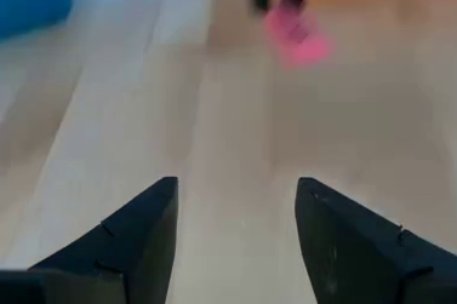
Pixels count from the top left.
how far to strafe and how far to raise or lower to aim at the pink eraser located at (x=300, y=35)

1.5 in right, 1.3 in up

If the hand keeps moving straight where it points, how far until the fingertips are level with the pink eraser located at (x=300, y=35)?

roughly 4.2 in

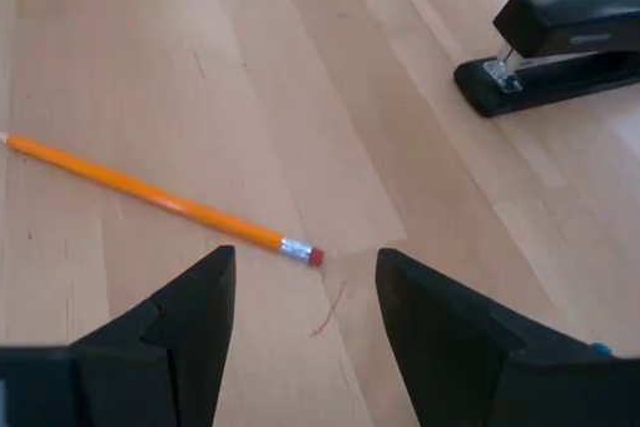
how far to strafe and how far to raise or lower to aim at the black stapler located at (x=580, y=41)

5.6 in right, 2.4 in up

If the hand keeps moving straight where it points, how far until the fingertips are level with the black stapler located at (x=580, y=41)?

roughly 4.6 in

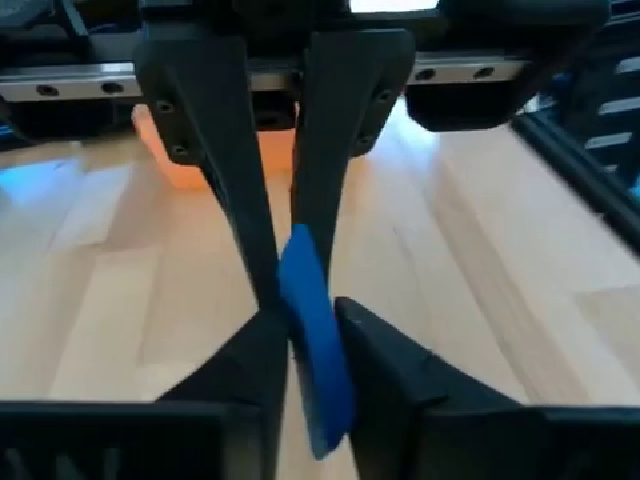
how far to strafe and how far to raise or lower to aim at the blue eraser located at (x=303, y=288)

0.1 in left, 0.5 in up

